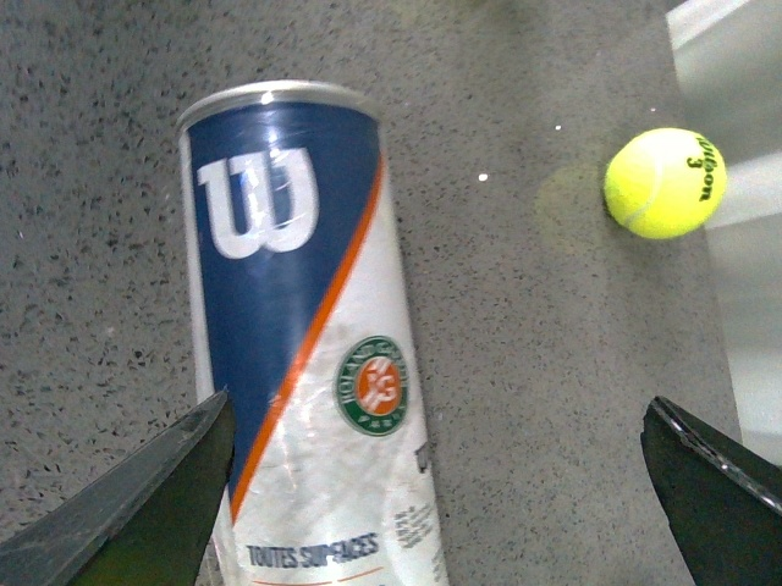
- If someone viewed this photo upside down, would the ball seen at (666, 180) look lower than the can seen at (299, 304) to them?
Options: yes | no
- yes
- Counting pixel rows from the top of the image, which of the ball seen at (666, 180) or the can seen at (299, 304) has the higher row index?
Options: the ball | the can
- the can
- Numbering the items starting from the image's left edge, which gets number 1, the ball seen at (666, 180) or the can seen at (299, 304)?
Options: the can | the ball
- the can
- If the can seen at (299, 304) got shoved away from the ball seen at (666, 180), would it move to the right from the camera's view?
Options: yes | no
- no
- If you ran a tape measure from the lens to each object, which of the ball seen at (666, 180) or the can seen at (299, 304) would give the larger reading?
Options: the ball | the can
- the ball
